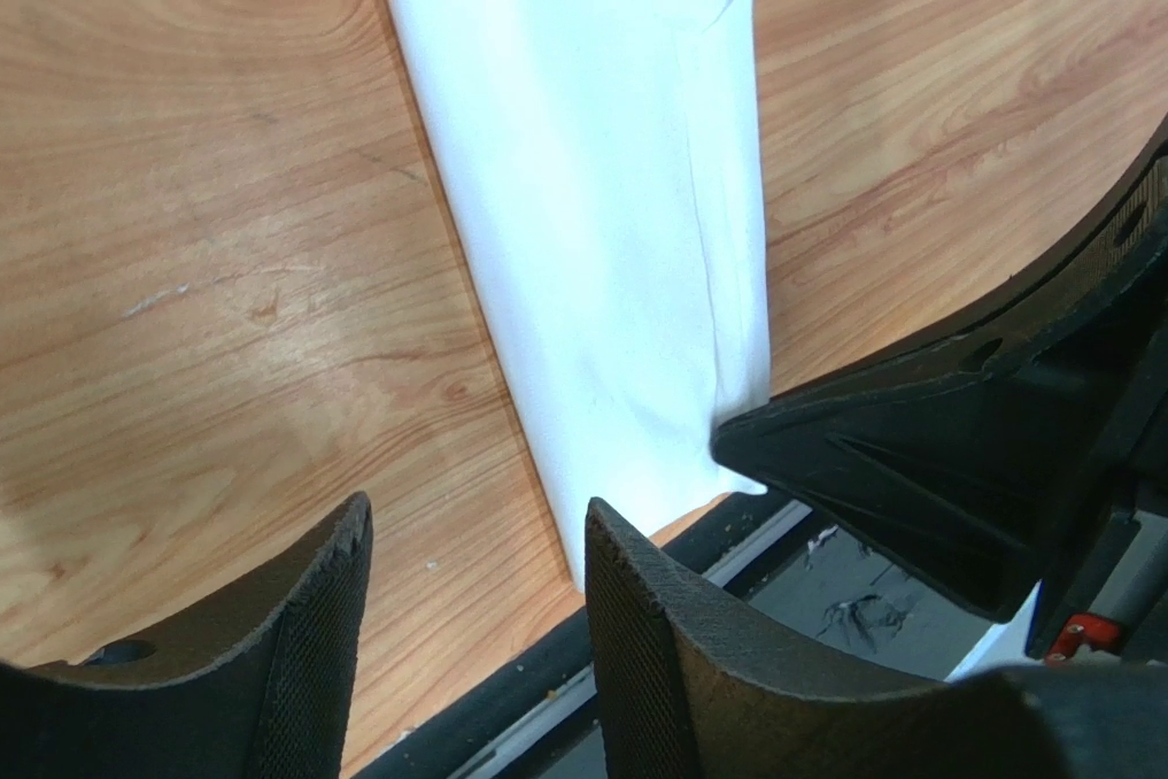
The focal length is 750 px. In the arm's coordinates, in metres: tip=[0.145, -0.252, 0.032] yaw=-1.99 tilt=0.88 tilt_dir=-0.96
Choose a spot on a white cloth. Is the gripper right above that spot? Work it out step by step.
White cloth: pixel (585, 93)
Going straight down, the gripper lands at: (415, 487)
Gap right in the image ≈ 0.039 m
Gap up in the image ≈ 0.090 m
Image right, in the arm's axes = (cos(yaw), sin(yaw)) = (cos(-1.99), sin(-1.99)) = (-0.407, -0.913)
Image up, in the arm's axes = (-sin(yaw), cos(yaw)) = (0.913, -0.407)
Move = gap right × image right + gap up × image up = 0.039 × (-0.407, -0.913) + 0.090 × (0.913, -0.407) = (0.066, -0.072) m
Target = tip + move = (0.145, -0.252) + (0.066, -0.072) = (0.211, -0.324) m
Length of the move = √(0.066² + (-0.072)²) = 0.098 m
Lined up (within 0.02 m)? 0.098 ≥ 0.02, so no
